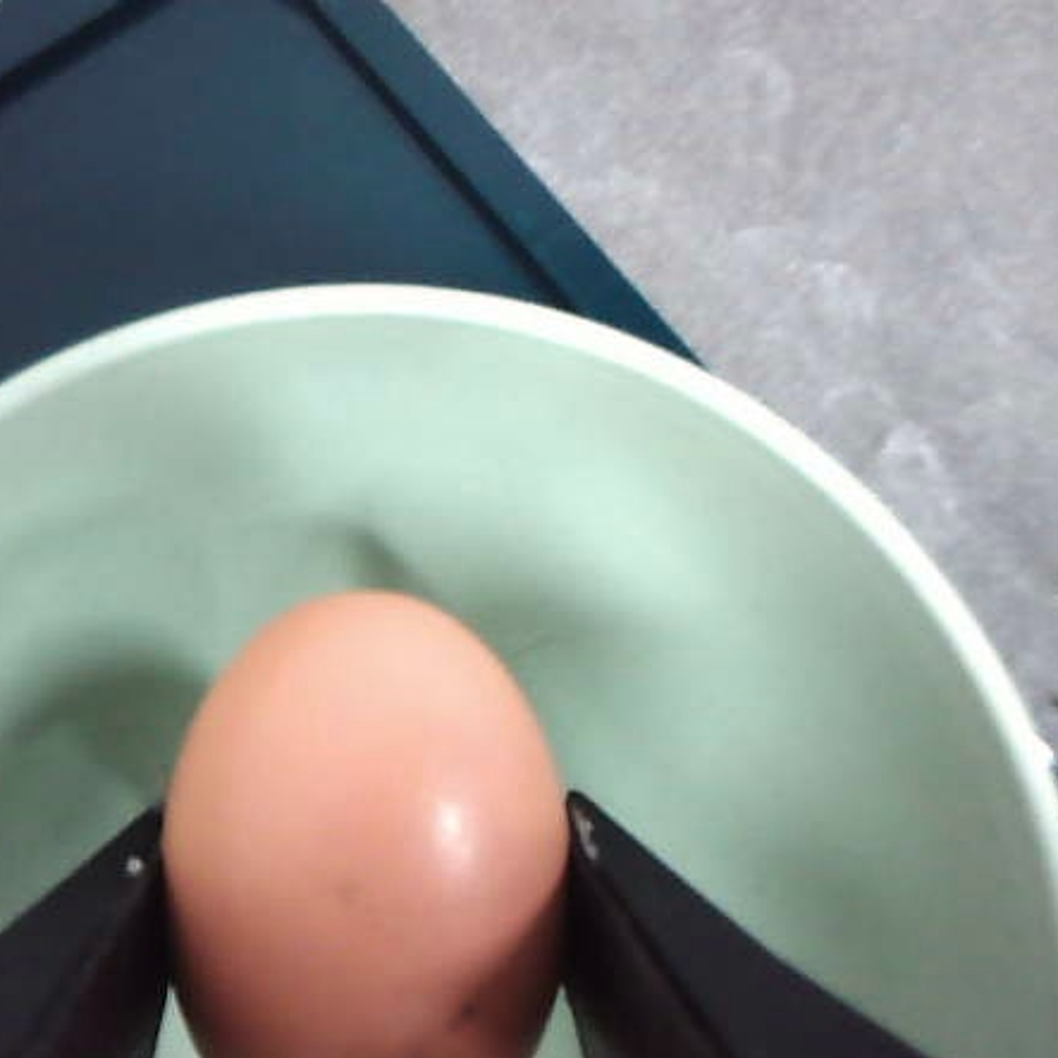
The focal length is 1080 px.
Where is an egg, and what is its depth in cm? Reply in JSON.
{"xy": [364, 841], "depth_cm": 9.9}
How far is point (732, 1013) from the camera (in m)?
0.081
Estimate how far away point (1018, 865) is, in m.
0.107
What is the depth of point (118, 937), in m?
0.096
